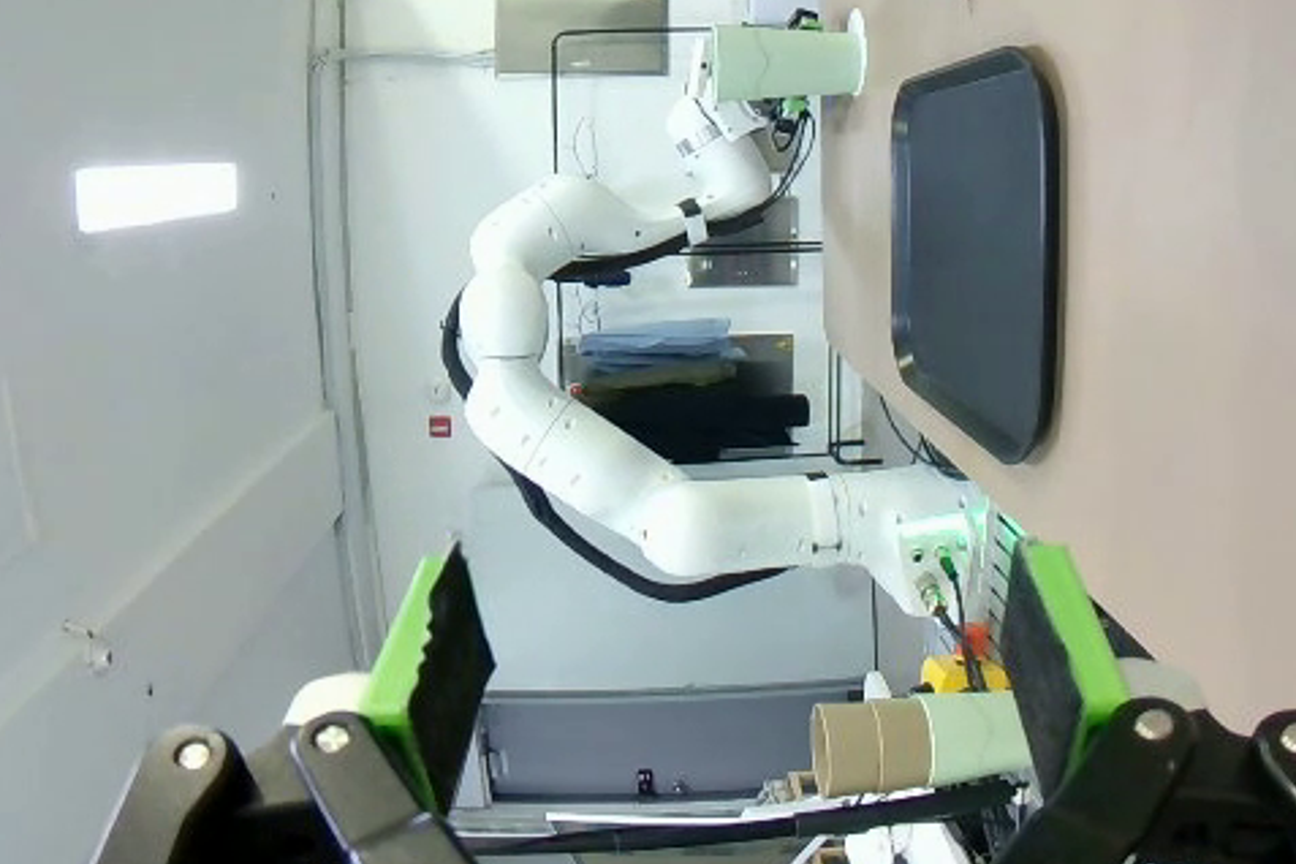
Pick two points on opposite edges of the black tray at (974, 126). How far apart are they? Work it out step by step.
Physical span ≈ 26.2 cm
Edge pixels: (975, 61), (975, 438)
Apparent span = 438 - 61 = 377 px
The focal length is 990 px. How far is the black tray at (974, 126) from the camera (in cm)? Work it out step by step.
Distance = focal length × physical span / apparent span = 990 × 26.2 / 377 = 68.8 cm
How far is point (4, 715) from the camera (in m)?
1.583
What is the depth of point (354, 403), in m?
4.316
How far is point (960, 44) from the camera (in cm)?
71.6
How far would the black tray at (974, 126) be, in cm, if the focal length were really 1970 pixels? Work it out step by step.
Distance = focal length × physical span / apparent span = 1970 × 26.2 / 377 = 136.9 cm
